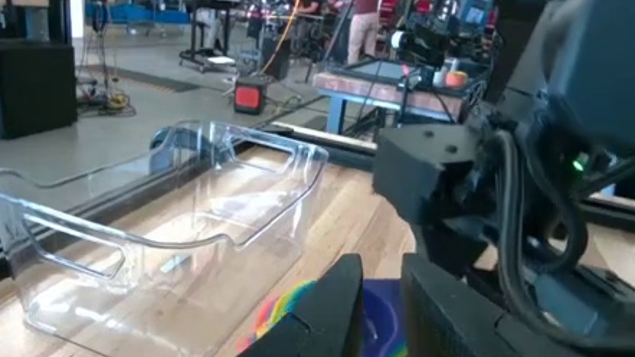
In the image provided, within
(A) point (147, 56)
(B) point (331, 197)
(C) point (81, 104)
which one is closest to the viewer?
(B) point (331, 197)

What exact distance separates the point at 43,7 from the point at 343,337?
3977 mm

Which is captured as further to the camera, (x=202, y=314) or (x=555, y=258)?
(x=202, y=314)

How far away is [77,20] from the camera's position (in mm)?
3648

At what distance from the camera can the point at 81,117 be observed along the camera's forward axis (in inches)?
148.53

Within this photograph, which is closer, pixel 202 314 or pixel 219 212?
pixel 202 314

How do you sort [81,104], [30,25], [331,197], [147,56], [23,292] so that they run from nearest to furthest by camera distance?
[23,292] → [331,197] → [30,25] → [81,104] → [147,56]

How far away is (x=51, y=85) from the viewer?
3333mm

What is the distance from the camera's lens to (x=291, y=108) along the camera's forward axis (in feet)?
13.091

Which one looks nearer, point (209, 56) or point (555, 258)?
point (555, 258)

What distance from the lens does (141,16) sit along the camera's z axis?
4.078 metres

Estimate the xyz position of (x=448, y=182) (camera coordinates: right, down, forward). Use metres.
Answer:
(0.057, 0.002, 0.201)

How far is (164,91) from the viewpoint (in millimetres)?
4617

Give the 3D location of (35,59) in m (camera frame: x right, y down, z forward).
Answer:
(-1.853, -0.780, 3.180)

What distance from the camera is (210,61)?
4.455 meters

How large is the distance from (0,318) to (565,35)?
0.395 metres

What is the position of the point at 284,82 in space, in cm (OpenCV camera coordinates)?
(-28.8, -84.9, 420.7)

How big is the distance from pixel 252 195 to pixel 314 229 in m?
0.114

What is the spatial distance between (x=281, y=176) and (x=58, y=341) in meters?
0.403

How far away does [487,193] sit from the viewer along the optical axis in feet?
0.677

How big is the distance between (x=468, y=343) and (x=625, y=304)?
149mm

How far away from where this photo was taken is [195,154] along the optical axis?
2.124 ft

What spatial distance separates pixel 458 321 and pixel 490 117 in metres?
0.179
